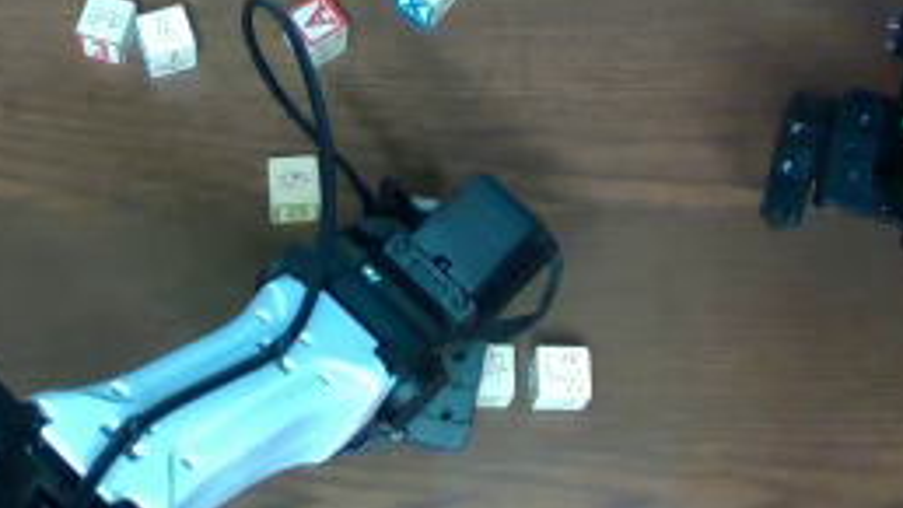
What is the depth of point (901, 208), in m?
0.777
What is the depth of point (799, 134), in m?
0.812
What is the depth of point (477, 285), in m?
0.710
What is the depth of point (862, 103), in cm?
79.6
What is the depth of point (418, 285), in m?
0.709
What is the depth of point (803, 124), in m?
0.814
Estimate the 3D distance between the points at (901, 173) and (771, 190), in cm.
6.8
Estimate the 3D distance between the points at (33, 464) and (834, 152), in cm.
47.4
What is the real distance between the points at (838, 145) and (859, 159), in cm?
1.2
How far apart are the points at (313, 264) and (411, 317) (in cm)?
4.7
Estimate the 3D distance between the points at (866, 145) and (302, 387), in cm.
36.5
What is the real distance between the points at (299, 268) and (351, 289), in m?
0.024
